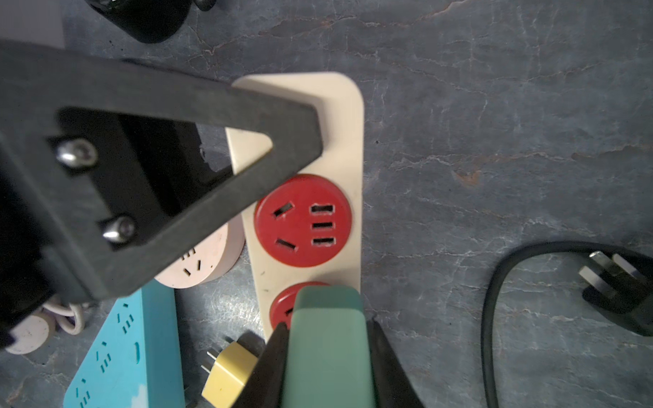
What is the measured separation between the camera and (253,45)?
0.787 feet

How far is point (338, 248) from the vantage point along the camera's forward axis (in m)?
0.088

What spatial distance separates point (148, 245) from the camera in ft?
0.214

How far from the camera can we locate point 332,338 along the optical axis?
0.072 metres

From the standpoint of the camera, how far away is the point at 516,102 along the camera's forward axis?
18.4cm

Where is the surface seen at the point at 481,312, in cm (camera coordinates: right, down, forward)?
(11.7, 7.6, 18.3)

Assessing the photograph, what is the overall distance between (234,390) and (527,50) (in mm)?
339

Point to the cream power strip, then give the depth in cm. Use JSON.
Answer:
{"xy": [347, 115], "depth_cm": 7.8}

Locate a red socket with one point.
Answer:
(282, 309)

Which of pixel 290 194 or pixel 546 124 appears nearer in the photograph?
pixel 290 194

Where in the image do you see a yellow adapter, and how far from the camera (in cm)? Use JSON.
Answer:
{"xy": [228, 376], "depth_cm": 19.6}

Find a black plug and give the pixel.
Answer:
(618, 287)

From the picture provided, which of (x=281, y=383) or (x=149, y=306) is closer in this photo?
(x=281, y=383)

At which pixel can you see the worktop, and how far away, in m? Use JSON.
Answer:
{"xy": [499, 105], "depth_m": 0.187}

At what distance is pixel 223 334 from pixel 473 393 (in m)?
0.215

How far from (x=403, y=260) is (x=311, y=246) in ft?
0.438

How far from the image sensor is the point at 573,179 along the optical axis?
174 mm

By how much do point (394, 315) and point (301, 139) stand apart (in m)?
0.174

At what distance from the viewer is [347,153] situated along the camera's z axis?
8.1 centimetres

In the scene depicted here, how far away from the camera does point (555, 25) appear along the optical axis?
0.181 m

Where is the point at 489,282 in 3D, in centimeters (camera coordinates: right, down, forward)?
(12.3, 5.5, 18.3)

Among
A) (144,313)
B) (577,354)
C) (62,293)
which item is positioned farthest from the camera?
(144,313)
